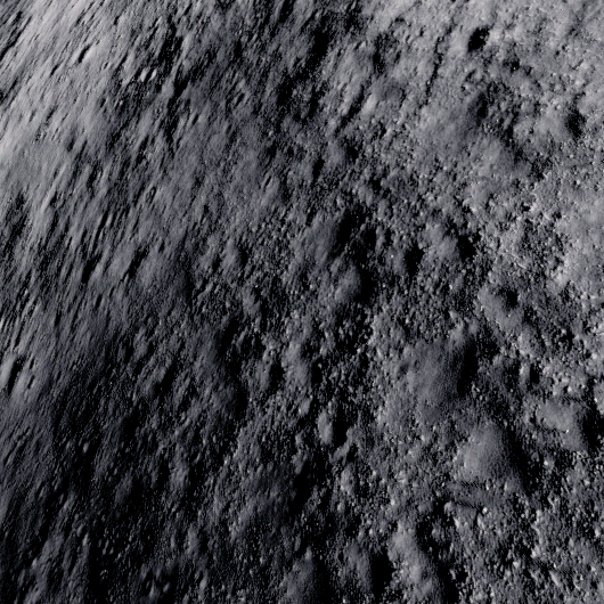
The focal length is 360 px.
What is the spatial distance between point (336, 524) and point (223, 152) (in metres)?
11.4

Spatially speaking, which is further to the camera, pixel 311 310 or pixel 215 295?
pixel 215 295

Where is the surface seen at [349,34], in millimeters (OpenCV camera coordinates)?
(1524, -8685, 11434)

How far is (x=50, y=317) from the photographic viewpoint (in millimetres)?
15010

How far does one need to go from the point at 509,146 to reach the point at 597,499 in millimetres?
6593

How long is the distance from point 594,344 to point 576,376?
1.96ft

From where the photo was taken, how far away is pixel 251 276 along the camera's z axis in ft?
33.0

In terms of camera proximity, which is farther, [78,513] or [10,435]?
[10,435]

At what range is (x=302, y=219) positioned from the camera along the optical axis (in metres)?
9.81

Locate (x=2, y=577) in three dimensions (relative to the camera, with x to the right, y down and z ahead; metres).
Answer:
(-9.77, 8.94, 12.18)

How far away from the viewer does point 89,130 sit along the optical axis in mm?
18071

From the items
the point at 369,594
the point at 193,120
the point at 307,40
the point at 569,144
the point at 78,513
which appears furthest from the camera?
the point at 193,120

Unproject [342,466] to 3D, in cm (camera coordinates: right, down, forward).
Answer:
(78, 321, 734)

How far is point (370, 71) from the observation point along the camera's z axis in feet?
34.2

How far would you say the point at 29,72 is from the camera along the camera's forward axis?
2525cm

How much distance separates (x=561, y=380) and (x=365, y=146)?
6908mm

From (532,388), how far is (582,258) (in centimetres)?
247

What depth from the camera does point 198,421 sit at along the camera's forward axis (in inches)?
374

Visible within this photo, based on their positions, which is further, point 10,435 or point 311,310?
point 10,435

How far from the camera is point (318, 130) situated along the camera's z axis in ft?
34.7

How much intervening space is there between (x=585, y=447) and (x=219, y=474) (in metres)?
7.16

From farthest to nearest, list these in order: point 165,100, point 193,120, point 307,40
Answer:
1. point 165,100
2. point 193,120
3. point 307,40

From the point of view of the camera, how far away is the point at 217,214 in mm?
11582
